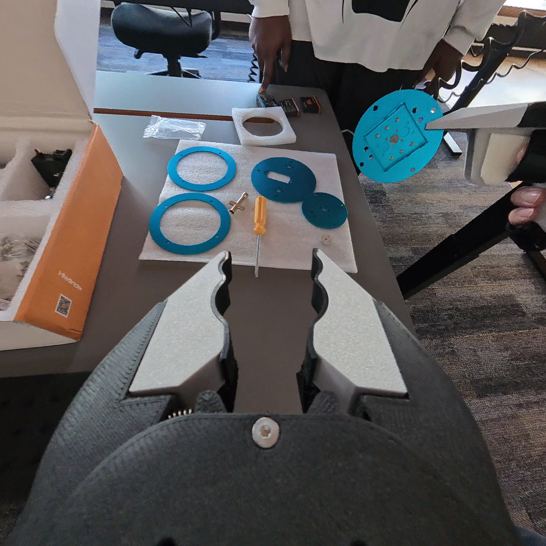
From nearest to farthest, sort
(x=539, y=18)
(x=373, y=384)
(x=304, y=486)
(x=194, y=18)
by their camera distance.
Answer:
(x=304, y=486) < (x=373, y=384) < (x=539, y=18) < (x=194, y=18)

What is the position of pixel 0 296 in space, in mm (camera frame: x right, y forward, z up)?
(-306, 258, -27)

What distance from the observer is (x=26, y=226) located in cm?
26.8

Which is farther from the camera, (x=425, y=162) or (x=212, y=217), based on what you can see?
(x=212, y=217)

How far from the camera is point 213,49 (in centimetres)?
219.3

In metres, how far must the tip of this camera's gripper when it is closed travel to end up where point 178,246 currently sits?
0.23

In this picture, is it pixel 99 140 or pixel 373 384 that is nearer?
pixel 373 384

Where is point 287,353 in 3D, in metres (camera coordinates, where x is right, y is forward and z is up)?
(0.017, 0.281, -0.098)

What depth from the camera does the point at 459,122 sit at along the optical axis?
0.640ft

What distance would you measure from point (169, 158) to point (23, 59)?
19.0cm

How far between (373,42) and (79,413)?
72.9 cm

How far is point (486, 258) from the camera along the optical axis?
4.295 ft

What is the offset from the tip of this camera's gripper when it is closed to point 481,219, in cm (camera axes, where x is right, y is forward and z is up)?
(53.3, 43.3, 12.2)

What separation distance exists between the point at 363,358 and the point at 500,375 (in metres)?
1.41

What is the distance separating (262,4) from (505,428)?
157.4cm

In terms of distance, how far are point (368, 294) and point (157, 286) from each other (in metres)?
0.28

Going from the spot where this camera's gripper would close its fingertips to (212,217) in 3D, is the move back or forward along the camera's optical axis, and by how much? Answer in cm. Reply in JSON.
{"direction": "forward", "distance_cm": 21.2}

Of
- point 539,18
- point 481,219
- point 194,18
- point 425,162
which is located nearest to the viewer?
point 425,162

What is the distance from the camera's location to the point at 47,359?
0.25m

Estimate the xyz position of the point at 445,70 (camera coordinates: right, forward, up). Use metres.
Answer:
(0.403, 0.536, 0.474)

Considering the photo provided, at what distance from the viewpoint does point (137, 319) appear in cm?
28.3

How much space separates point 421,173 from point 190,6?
1599 millimetres

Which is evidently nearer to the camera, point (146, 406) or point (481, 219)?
point (146, 406)

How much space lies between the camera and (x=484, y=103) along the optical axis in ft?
7.25

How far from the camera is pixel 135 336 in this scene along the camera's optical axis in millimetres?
78

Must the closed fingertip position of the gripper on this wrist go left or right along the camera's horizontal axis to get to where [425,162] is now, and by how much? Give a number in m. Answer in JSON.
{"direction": "right", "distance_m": 0.150}

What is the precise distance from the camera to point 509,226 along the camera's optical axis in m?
0.23
